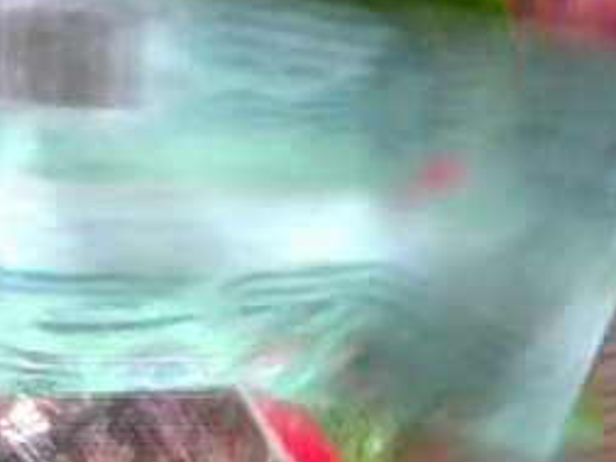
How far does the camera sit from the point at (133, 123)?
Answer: 110 mm
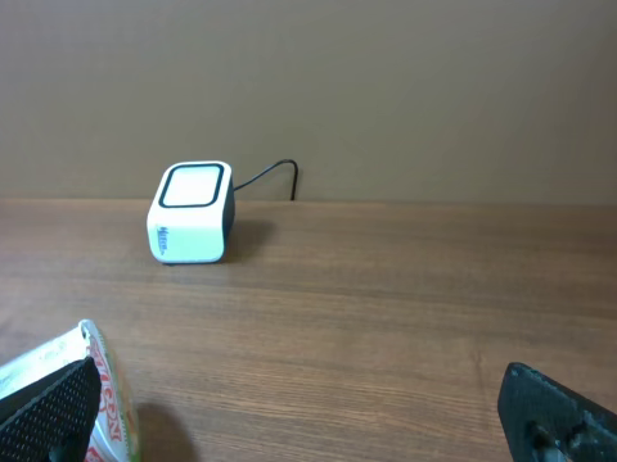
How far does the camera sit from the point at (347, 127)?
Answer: 575 mm
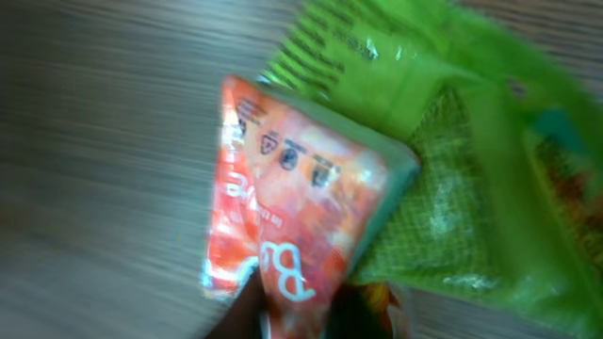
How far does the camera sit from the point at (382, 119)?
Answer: 137 mm
